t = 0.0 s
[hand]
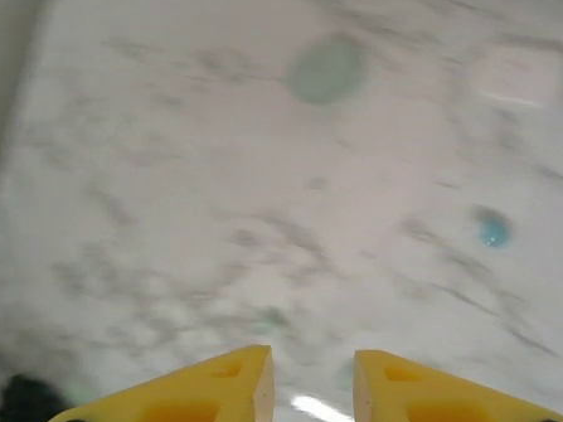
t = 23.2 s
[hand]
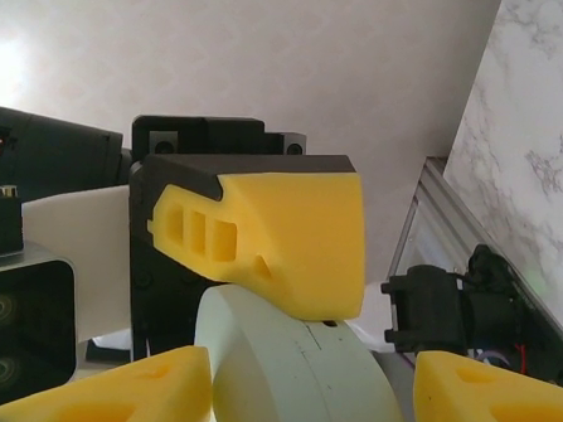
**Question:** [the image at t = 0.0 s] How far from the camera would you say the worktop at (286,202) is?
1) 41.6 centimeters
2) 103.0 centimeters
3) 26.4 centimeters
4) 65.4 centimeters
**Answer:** 1

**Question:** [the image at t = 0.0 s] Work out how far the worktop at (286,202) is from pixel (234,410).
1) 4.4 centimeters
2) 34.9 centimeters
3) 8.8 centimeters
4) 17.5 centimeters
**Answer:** 2

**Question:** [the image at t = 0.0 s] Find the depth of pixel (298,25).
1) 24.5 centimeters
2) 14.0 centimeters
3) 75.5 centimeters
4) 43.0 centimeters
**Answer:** 4

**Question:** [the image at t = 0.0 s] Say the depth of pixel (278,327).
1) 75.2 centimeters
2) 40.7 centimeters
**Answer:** 2

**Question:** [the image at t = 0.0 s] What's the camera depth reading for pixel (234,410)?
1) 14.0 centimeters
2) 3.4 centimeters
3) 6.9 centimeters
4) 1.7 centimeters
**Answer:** 3

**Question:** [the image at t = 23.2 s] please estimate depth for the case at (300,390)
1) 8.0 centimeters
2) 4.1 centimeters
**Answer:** 1

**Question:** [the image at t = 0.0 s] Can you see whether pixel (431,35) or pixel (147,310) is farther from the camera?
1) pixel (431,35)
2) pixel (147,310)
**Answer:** 2

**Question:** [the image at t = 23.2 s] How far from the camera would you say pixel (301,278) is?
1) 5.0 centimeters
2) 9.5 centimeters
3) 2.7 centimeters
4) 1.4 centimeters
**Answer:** 2

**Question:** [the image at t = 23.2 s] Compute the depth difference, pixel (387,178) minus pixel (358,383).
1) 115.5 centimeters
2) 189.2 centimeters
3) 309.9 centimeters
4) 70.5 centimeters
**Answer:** 4

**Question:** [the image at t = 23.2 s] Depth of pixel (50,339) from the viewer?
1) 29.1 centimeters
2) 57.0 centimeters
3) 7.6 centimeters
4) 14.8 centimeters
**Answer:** 4

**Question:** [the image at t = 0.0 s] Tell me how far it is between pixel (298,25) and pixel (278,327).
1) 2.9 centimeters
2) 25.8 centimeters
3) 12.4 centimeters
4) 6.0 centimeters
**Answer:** 2

